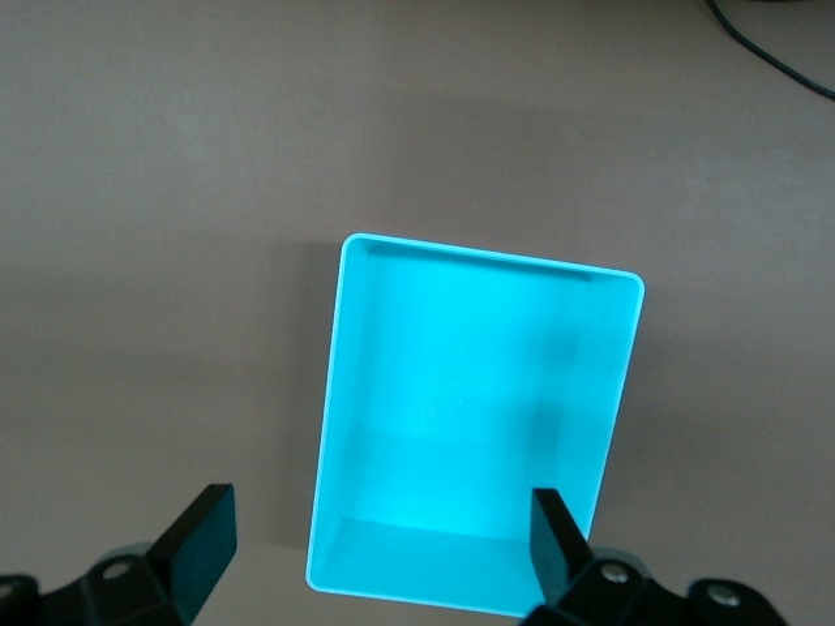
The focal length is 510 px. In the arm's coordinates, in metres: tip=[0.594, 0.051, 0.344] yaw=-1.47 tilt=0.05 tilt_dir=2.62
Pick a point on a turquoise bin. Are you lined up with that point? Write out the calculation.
Turquoise bin: pixel (479, 361)
Where the gripper would land: (415, 323)
Error right in the picture: about 0.062 m
Error up in the picture: about -0.038 m
Picture right, in the arm's axes = (cos(yaw), sin(yaw)) = (cos(-1.47), sin(-1.47)) = (0.101, -0.995)
Picture up, in the arm's axes = (-sin(yaw), cos(yaw)) = (0.995, 0.101)
Move = error right * picture right + error up * picture up = 0.062 * (0.101, -0.995) + (-0.038) * (0.995, 0.101) = (-0.032, -0.066) m
New position = tip + move = (0.594, 0.051) + (-0.032, -0.066) = (0.562, -0.015) m
Length of the move = sqrt((-0.032)^2 + (-0.066)^2) = 0.073 m
Lined up (within 0.02 m)? 0.073 >= 0.02, so no
